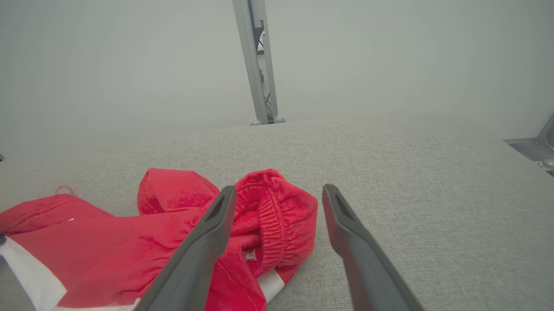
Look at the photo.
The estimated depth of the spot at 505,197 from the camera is 7.8 inches.
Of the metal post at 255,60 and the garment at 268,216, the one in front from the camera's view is the garment.
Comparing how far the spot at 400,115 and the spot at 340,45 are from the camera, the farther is the spot at 340,45.
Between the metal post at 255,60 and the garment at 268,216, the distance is 21.0 inches.
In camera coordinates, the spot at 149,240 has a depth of 5.9 inches.
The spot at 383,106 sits 25.8 inches from the camera.
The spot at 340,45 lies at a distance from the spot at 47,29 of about 29.6 inches.
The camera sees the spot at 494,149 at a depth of 10.4 inches.
